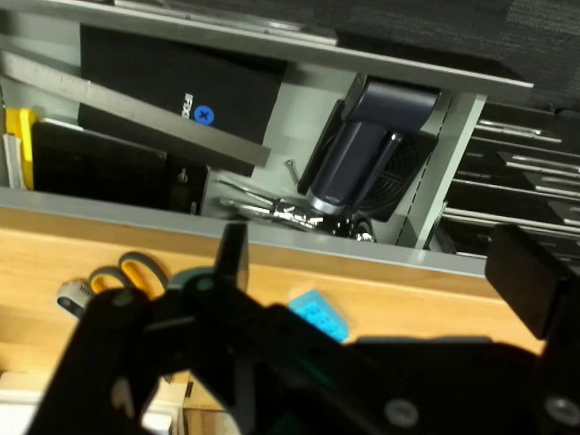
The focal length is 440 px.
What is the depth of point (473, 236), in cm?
58.1
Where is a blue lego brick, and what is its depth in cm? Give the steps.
Position in the image: (310, 307)
Edge pixels: (299, 297), (348, 331)
Size in the image = √((348 − 299)² + (331 − 297)²) = 60 px
Real size ≈ 6.7 cm
Distance from the camera = focal length × real size ÷ size in the image = 440 × 6.7 ÷ 60 = 49.1 cm
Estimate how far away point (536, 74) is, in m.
1.268
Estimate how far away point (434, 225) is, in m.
0.573
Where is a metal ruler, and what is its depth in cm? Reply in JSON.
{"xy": [211, 147], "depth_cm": 52.2}
